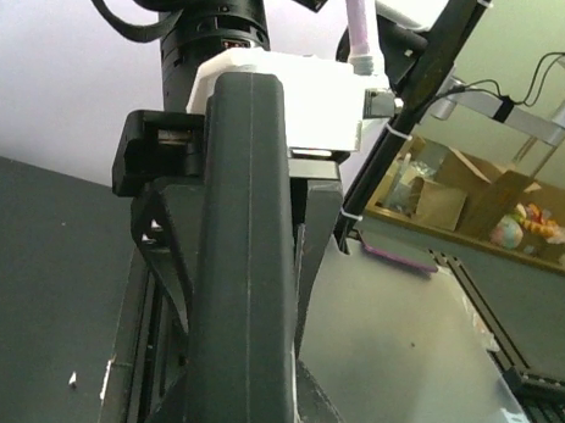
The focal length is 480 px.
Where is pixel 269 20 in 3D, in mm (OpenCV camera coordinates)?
(-19, -265, 665)

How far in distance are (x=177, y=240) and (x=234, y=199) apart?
12.8 cm

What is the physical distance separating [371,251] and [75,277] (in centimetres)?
50.9

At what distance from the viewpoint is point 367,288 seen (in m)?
0.761

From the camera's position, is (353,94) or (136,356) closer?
(353,94)

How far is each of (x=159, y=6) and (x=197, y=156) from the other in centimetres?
7.4

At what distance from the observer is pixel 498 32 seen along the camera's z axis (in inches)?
100.20

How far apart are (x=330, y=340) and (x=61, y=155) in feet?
1.611

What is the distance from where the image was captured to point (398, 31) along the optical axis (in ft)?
1.348

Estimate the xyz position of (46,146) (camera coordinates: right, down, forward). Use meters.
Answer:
(-0.365, -0.101, 0.714)

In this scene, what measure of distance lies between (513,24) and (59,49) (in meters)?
2.506

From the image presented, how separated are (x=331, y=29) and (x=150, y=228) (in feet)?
1.799

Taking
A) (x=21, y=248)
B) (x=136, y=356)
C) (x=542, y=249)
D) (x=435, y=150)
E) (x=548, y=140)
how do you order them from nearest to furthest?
1. (x=136, y=356)
2. (x=21, y=248)
3. (x=548, y=140)
4. (x=435, y=150)
5. (x=542, y=249)

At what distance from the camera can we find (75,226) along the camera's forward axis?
1.938ft

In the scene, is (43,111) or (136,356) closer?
(136,356)

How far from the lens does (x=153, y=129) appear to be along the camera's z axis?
189mm

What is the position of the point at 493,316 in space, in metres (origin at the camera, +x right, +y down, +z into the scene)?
(0.364, 0.182, 0.856)

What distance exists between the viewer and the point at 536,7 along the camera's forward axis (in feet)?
8.212

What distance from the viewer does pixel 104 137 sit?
0.720m

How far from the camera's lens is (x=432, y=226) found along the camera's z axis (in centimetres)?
337.7

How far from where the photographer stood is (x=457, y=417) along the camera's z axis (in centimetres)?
60.3

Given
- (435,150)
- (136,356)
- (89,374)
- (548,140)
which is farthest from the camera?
(435,150)

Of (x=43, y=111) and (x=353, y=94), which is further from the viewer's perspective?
(x=43, y=111)
